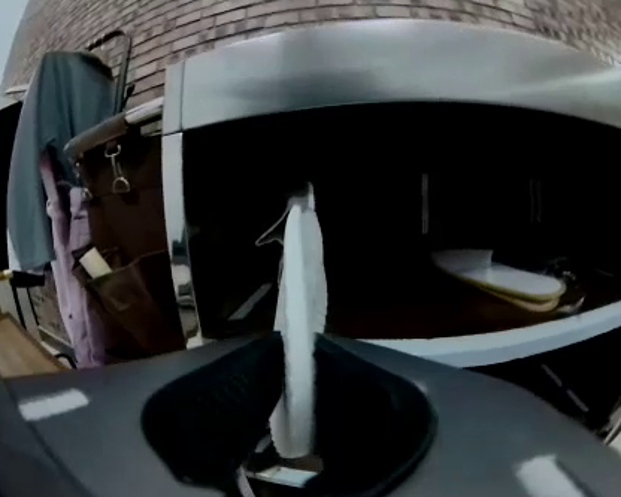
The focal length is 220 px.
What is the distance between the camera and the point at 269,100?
0.154 metres

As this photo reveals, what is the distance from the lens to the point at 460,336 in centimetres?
22.6

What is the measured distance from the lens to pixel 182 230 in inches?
7.65

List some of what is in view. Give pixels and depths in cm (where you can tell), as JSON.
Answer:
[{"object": "thin white slipper", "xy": [299, 315]}, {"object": "matching slipper", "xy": [502, 273], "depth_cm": 30.0}]

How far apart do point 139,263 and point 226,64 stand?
0.731 ft

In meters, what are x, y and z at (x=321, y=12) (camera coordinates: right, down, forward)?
(0.047, -0.738, 0.488)

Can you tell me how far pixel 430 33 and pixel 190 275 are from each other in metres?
0.300

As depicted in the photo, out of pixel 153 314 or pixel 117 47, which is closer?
pixel 153 314

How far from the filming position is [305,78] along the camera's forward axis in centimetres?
14.5

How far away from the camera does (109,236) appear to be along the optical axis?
26.3cm

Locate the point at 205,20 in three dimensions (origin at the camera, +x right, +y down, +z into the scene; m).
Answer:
(-0.374, -0.809, 0.515)

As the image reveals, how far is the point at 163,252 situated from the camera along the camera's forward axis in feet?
0.787

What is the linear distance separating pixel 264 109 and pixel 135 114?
175 mm

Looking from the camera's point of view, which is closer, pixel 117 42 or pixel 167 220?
pixel 167 220

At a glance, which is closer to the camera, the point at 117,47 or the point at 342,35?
the point at 342,35

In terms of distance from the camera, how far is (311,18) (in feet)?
1.629

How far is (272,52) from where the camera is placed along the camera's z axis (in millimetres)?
143

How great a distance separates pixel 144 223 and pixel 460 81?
0.362 meters
